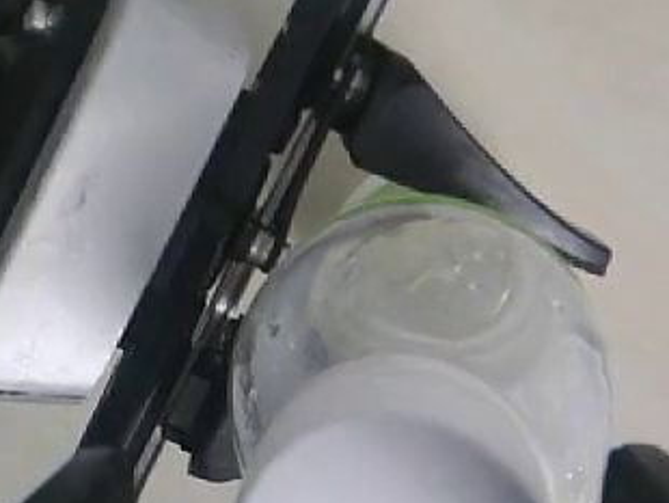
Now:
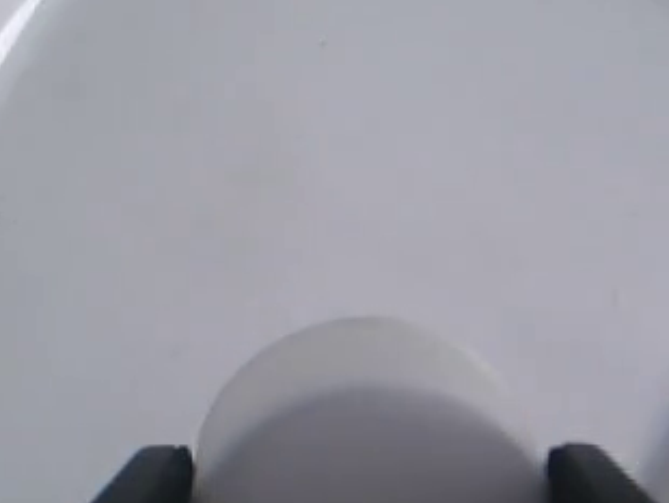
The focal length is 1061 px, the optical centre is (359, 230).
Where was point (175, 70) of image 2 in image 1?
out of view
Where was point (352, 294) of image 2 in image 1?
out of view
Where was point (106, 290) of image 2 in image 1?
out of view
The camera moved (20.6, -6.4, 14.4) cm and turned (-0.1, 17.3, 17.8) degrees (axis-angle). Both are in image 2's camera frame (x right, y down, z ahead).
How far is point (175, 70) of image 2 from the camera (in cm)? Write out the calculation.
In image 1: out of view, so can't triangulate
Depth: about 23.0 cm
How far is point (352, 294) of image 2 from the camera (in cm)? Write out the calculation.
In image 1: out of view, so can't triangulate
Depth: about 23.0 cm
